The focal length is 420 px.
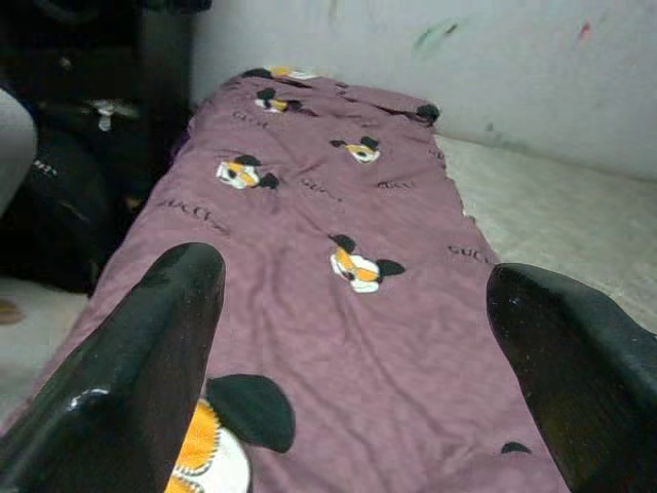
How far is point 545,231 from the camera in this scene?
97.1 centimetres

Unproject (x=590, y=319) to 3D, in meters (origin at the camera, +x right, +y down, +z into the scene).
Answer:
(0.043, 0.012, 0.069)

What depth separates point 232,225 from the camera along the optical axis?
0.698 meters

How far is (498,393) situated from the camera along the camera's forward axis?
516 millimetres

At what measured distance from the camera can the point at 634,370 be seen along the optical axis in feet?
0.193

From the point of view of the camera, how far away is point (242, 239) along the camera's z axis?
0.670 meters

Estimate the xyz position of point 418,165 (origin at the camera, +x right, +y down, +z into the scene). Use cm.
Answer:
(21.2, -19.3, 102.7)

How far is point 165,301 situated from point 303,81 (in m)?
1.259

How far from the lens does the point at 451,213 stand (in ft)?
2.870

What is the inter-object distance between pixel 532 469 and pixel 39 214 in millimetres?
1022

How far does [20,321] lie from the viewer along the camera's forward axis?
935 mm

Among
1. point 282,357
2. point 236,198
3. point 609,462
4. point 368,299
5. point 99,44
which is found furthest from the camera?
point 99,44

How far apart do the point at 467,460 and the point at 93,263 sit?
931 millimetres

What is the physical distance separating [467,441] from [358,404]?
12.5cm

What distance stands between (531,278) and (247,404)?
0.411m

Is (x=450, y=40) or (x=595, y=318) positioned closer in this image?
(x=595, y=318)

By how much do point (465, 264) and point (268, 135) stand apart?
544mm

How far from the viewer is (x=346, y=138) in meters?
1.076

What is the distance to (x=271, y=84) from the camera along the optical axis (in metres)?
1.194

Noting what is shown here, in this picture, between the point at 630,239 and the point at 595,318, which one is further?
the point at 630,239

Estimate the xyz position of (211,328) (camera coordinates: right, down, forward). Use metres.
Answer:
(-0.027, 0.019, 0.096)

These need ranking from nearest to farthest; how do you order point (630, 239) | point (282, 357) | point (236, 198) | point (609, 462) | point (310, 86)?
point (609, 462) < point (282, 357) < point (236, 198) < point (630, 239) < point (310, 86)

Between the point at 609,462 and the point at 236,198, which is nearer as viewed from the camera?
the point at 609,462
